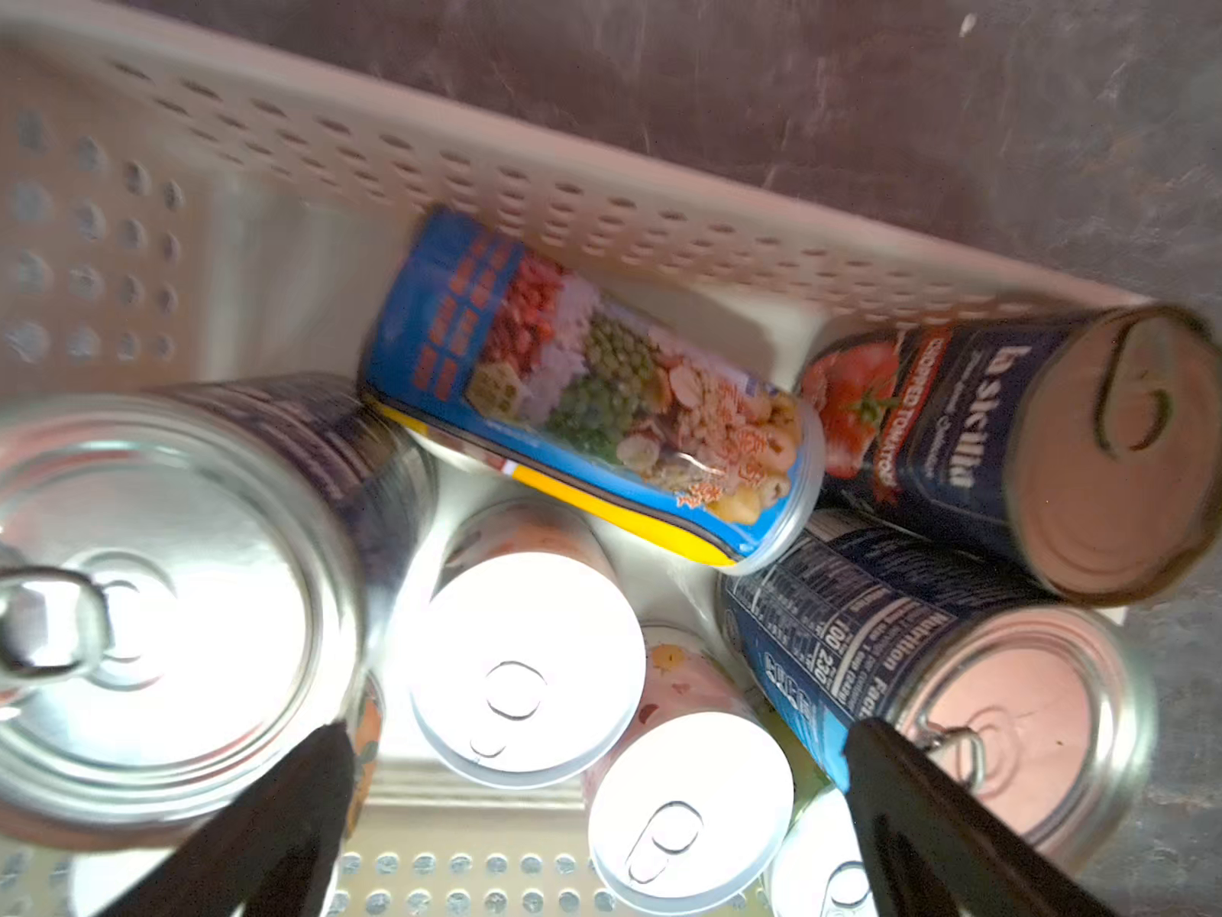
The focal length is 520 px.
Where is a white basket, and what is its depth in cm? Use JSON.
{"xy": [82, 116], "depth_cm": 12.6}
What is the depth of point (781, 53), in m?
0.208
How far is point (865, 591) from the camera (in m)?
0.161
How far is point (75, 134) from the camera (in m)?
0.126
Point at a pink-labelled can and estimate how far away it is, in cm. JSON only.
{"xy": [688, 791], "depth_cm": 17.4}
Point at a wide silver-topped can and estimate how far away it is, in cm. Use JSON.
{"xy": [133, 558], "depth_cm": 9.5}
